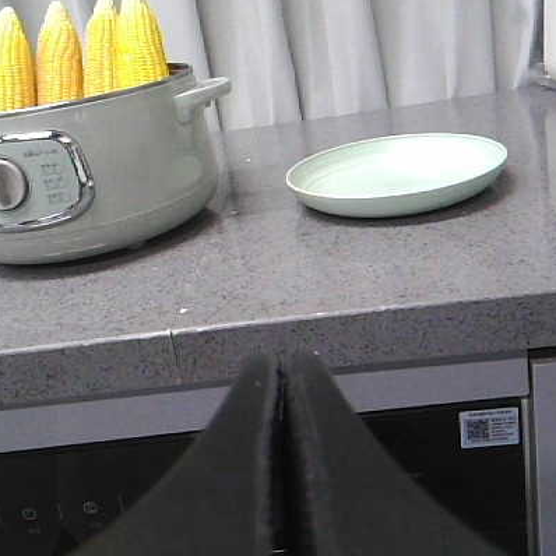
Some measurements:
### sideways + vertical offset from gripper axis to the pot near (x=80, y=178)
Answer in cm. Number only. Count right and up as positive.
(-15.3, -8.2)

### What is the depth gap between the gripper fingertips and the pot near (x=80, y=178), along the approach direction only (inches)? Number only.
16.2

